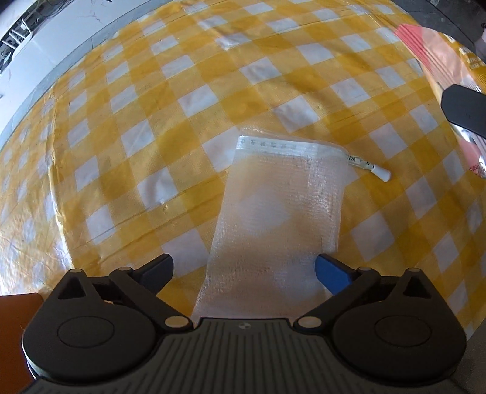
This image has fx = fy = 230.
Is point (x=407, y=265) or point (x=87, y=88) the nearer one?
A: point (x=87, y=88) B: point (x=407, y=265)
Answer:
B
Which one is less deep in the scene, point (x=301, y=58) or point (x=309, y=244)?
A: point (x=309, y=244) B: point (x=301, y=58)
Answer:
A
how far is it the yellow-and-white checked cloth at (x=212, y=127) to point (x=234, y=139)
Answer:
0.8 inches
